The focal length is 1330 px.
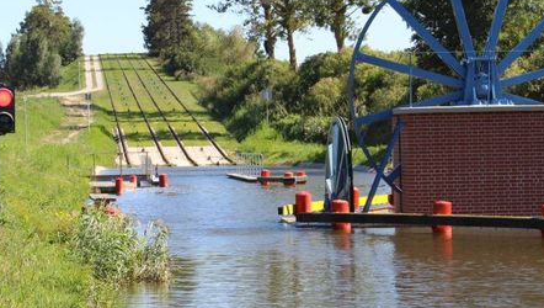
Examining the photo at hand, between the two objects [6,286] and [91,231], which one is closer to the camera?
[6,286]

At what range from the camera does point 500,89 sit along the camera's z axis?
29.1m

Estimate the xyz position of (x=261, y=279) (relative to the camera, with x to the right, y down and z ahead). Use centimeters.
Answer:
(-16, 186, 1994)

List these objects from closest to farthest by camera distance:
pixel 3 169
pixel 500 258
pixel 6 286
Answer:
pixel 6 286 < pixel 500 258 < pixel 3 169

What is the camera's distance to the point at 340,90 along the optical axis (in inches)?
3001

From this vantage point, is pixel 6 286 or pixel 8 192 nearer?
pixel 6 286

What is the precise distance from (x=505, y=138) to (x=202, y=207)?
10.5m

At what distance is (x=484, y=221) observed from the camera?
26105 mm

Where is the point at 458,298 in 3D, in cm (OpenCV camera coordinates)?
(242, 188, 1752)

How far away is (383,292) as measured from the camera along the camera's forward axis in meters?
18.3

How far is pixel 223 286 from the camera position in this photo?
19011 mm

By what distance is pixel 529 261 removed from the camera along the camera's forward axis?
21.8 meters

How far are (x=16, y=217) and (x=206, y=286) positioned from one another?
4578 millimetres

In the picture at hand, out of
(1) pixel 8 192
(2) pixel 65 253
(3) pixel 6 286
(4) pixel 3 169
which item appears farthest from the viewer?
(4) pixel 3 169

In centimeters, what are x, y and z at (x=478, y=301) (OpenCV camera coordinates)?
(264, 188, 1725)

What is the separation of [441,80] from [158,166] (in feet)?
99.2

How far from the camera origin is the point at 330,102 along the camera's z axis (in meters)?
75.4

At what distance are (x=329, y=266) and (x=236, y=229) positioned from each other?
7.61 meters

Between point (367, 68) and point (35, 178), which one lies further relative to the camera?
point (367, 68)

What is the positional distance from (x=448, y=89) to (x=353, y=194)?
123ft

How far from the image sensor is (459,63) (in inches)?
1150

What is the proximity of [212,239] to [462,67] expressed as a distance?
272 inches

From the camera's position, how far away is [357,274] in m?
20.5
